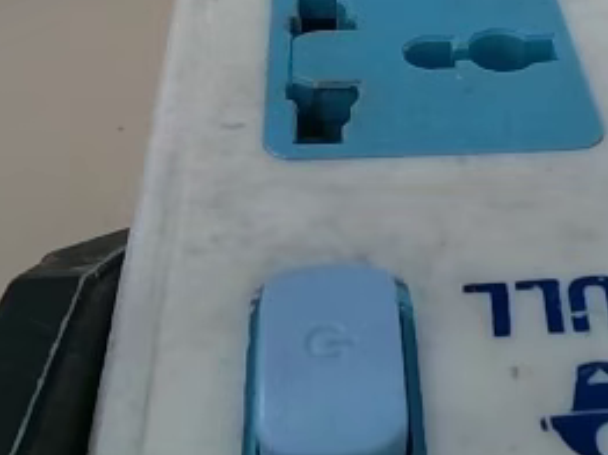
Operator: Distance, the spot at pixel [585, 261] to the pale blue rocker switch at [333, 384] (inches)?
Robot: Estimated: 0.9in.
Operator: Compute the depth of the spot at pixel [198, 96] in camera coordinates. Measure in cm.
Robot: It's roughly 9.2cm from the lens.
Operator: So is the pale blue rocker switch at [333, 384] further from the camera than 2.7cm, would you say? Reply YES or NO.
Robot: YES
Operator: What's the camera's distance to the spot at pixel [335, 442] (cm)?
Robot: 6.2cm.
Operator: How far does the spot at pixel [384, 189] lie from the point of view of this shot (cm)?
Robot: Looks like 8.1cm.
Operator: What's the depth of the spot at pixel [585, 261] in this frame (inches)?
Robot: I'd estimate 2.9in.
